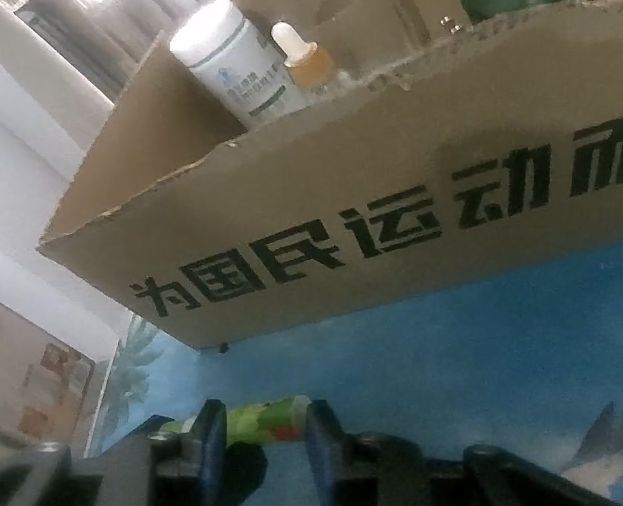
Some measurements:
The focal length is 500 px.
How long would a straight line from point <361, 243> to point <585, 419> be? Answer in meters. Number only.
0.105
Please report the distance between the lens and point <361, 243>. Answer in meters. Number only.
0.192
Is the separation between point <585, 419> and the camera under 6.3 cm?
Nope.
